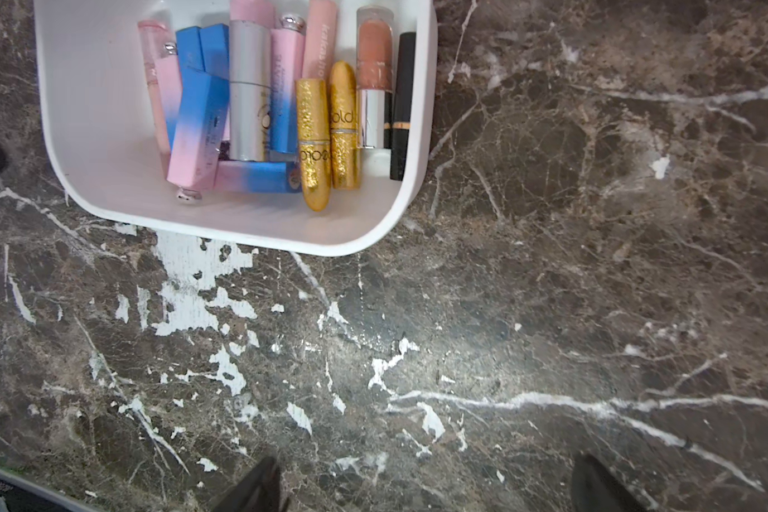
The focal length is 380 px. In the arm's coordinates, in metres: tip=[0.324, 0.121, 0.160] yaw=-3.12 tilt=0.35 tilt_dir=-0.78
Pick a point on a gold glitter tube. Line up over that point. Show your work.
Gold glitter tube: pixel (311, 93)
Spot straight below the gripper: (486, 259)
Gap right in the picture ~ -0.105 m
Gap up in the picture ~ 0.093 m
Picture right, in the arm's axes = (cos(yaw), sin(yaw)) = (cos(-3.12), sin(-3.12)) = (-1.000, -0.022)
Picture up, in the arm's axes = (-sin(yaw), cos(yaw)) = (0.022, -1.000)
Move = gap right * picture right + gap up * picture up = -0.105 * (-1.000, -0.022) + 0.093 * (0.022, -1.000) = (0.107, -0.091) m
Target = tip + move = (0.324, 0.121) + (0.107, -0.091) = (0.431, 0.030) m
Length of the move = sqrt(0.107**2 + (-0.091)**2) = 0.140 m
Lined up before moving (within 0.02 m)? 0.140 >= 0.02, so no
